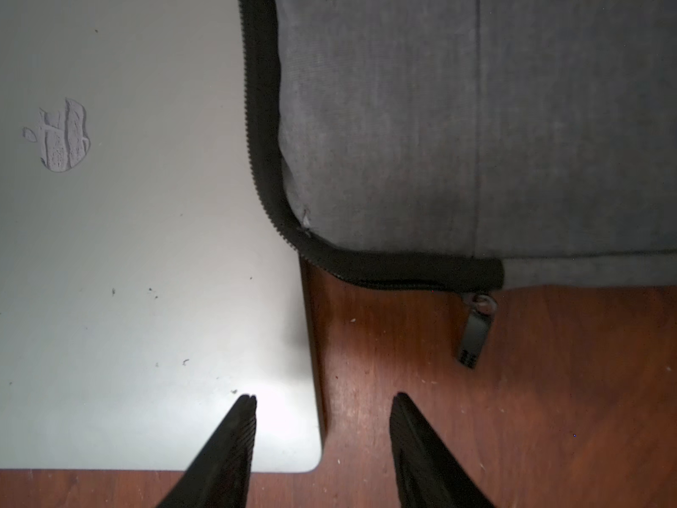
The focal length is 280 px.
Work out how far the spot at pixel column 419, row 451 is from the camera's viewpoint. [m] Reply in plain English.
The estimated depth of the spot at pixel column 419, row 451 from the camera is 0.07 metres.

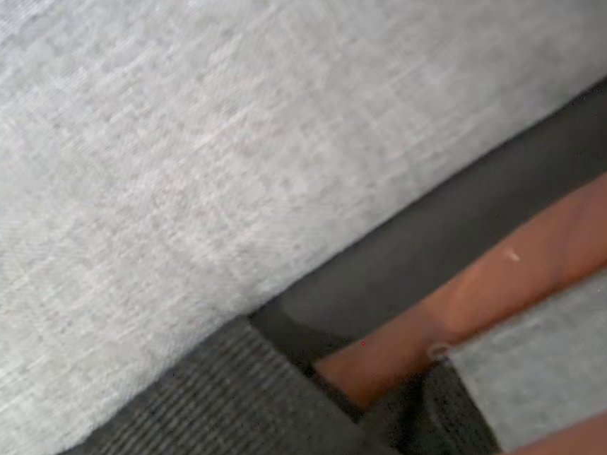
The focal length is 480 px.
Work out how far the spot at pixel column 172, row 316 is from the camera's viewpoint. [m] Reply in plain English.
The estimated depth of the spot at pixel column 172, row 316 from the camera is 0.08 metres.

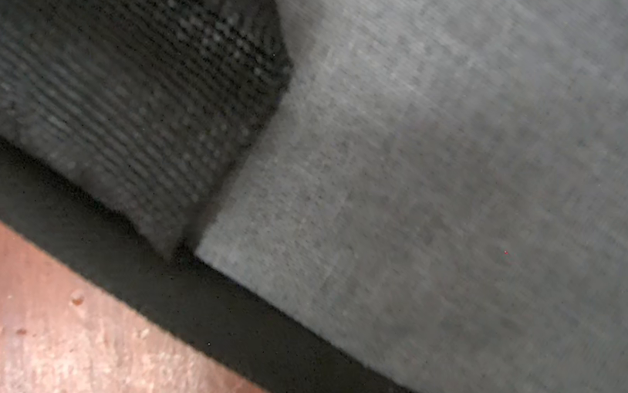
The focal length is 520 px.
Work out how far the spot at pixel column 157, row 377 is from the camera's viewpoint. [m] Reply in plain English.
The estimated depth of the spot at pixel column 157, row 377 from the camera is 0.12 metres.

